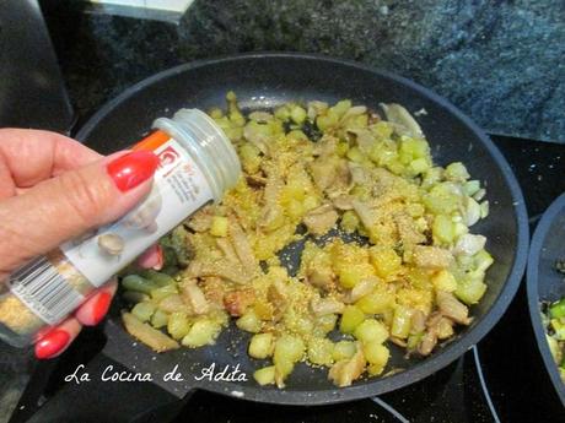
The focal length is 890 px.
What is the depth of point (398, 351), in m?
0.529
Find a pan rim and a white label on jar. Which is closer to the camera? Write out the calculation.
Pan rim: at (452, 346), depth ≈ 49.1 cm
White label on jar: at (144, 217), depth ≈ 42.0 cm
Compare the depths: 42.0 < 49.1
Answer: white label on jar
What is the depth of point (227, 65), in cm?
63.3
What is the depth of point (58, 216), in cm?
39.7
